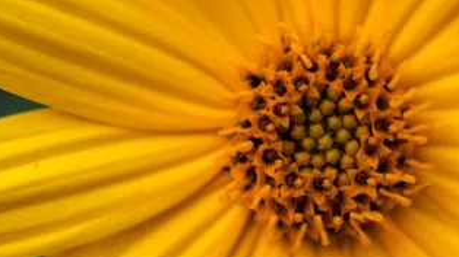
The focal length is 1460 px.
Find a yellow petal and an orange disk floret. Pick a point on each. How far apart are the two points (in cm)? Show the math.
Yellow petal: at (19, 192), depth ≈ 11.6 cm
Orange disk floret: at (323, 142), depth ≈ 12.4 cm
Gap across the image ≈ 2.5 cm
Depth gap = 12.4 − 11.6 = 0.8 cm
Total distance = √(gap across the image² + depth gap²) = √(2.5² + 0.8²) = 2.6 cm
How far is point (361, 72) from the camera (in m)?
0.122
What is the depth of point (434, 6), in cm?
12.0
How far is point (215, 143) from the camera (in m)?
0.124
